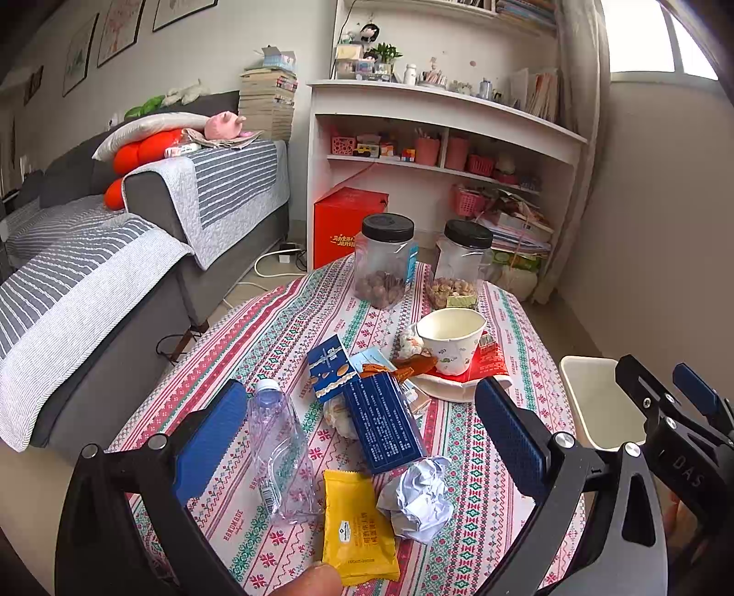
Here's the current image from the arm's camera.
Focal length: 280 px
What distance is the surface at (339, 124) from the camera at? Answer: 106.7 cm.
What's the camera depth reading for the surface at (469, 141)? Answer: 99.7 cm.
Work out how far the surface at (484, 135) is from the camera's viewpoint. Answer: 75.2 cm.
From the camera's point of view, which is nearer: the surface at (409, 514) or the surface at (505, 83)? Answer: The surface at (409, 514).
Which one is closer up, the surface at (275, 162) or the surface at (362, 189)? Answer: The surface at (275, 162).
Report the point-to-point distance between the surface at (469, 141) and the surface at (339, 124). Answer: 56.9 cm.
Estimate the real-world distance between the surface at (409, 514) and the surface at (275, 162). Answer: 120.1 cm.
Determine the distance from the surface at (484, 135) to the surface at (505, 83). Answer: 57.9 cm.
